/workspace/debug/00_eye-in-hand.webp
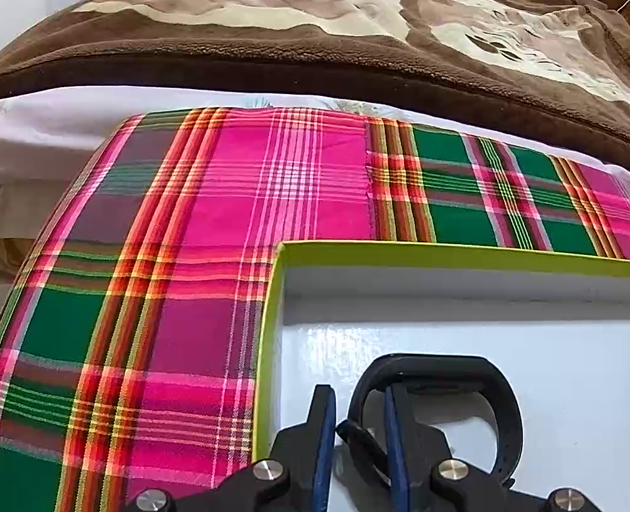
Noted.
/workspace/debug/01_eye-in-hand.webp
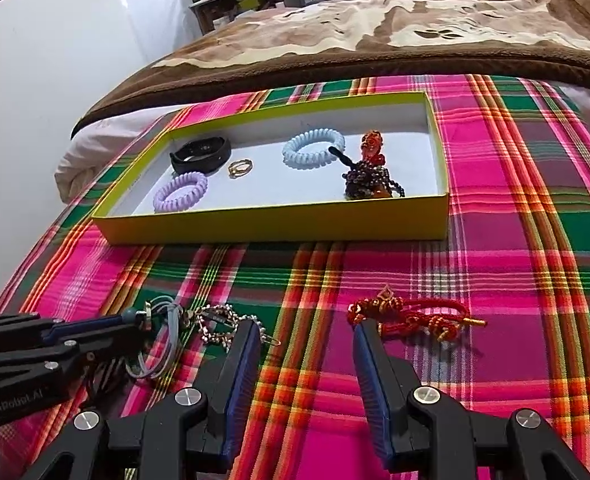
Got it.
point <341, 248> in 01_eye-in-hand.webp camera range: 0.21 m.
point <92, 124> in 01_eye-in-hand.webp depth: 0.72 m.
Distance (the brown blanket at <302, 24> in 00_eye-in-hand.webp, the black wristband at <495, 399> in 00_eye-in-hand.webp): 0.59 m.
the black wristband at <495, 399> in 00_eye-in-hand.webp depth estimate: 0.12 m.
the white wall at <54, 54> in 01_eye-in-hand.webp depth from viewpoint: 1.16 m.
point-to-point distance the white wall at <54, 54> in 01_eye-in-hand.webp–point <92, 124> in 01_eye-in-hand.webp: 0.97 m.
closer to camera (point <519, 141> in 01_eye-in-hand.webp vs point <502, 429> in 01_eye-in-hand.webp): Point <502, 429> in 01_eye-in-hand.webp.
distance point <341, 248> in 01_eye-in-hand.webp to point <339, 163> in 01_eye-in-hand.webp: 0.09 m.
